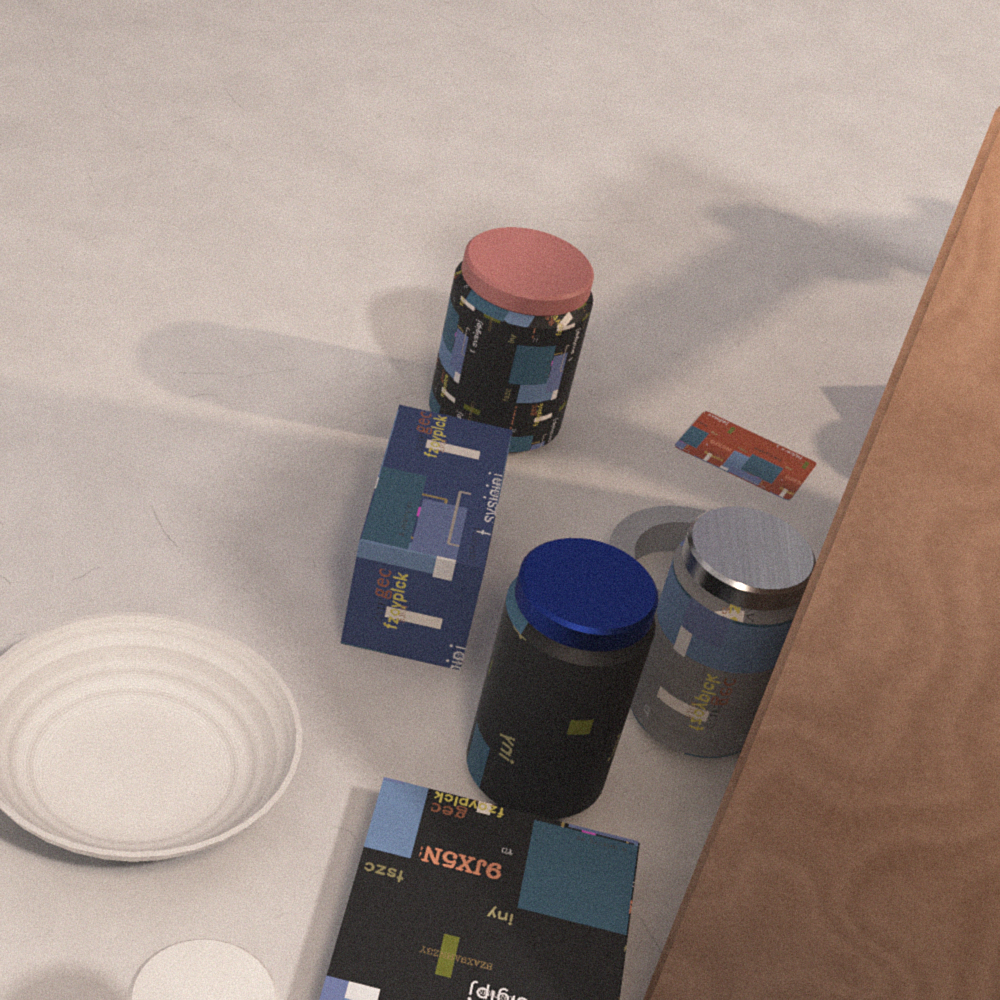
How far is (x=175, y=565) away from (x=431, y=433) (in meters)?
0.164

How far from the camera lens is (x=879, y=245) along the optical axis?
1.482 metres

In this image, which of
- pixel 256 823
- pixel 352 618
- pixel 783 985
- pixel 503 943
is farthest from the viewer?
pixel 352 618

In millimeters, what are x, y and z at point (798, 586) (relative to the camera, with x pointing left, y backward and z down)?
(-152, -916, 44)

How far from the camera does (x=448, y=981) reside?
2.637 feet

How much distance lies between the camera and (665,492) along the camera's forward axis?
1.167 m

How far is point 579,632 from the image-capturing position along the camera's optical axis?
84.5 cm

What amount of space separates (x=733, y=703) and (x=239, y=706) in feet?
0.850

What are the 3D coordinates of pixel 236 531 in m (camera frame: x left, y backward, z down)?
(0.155, -1.058, 0.019)

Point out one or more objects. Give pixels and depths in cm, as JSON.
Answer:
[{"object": "bowl", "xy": [141, 736], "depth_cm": 91.7}, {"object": "box", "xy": [426, 538], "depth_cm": 96.4}]

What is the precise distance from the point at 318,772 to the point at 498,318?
31.7cm

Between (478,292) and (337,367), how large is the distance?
146mm

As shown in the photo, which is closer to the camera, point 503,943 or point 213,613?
point 503,943

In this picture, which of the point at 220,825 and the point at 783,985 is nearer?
the point at 783,985

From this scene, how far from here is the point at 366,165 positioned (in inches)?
56.07

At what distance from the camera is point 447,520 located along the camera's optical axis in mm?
979

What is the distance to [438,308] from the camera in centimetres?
128.4

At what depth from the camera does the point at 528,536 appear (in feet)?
3.627
